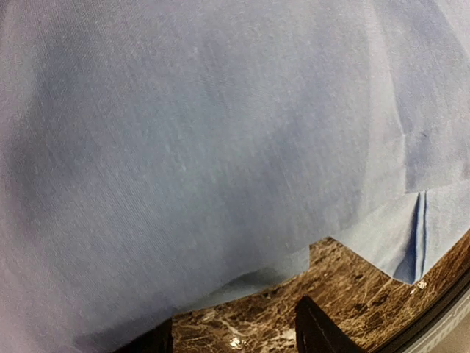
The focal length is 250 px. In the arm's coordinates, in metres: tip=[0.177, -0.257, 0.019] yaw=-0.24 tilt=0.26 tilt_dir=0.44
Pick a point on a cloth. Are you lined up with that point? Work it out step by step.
Cloth: pixel (186, 141)
Spot straight below the gripper: (232, 303)
Offset right in the picture ≈ -0.013 m
Offset up in the picture ≈ 0.068 m
Picture right, in the arm's axes = (cos(yaw), sin(yaw)) = (cos(-0.24), sin(-0.24)) = (0.971, -0.238)
Picture up, in the arm's axes = (-sin(yaw), cos(yaw)) = (0.238, 0.971)
Move = offset right × picture right + offset up × picture up = -0.013 × (0.971, -0.238) + 0.068 × (0.238, 0.971) = (0.004, 0.069) m
Goal = tip + move = (0.177, -0.257) + (0.004, 0.069) = (0.181, -0.188) m
Length of the move = √(0.004² + 0.069²) = 0.069 m
Lined up (within 0.02 m)? 0.069 ≥ 0.02, so no
